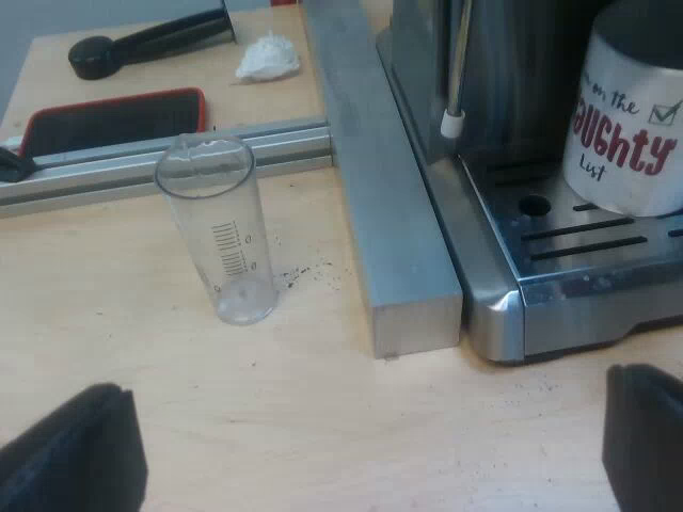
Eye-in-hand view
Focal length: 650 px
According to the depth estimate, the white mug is 32.9 cm from the camera.
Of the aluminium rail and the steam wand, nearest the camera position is the steam wand.
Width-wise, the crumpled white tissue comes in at 5.2 cm.
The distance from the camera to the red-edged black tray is 53.0 cm.
